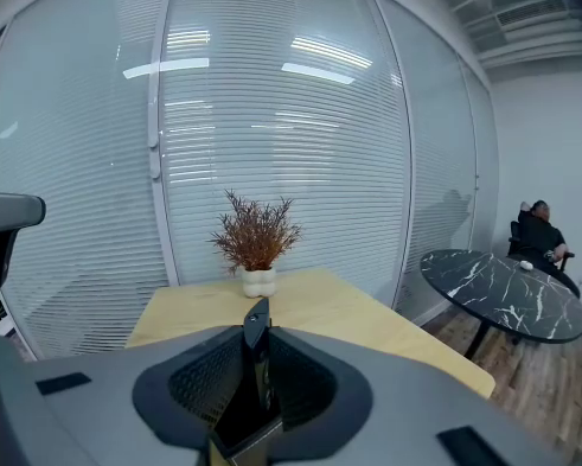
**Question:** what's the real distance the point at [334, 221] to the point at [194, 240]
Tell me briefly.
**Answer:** It's about 528 millimeters.

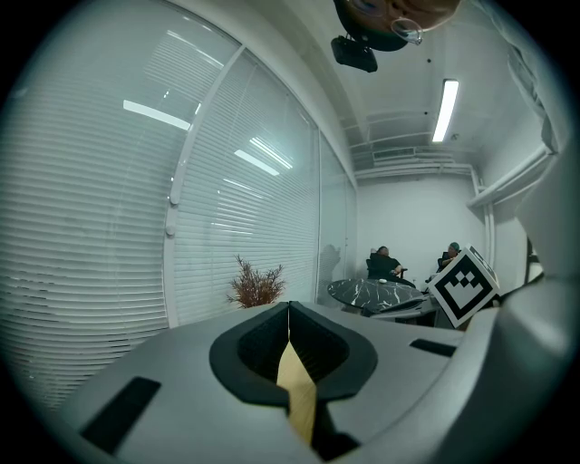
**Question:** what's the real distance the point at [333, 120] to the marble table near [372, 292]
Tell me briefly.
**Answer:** It's about 2420 millimeters.

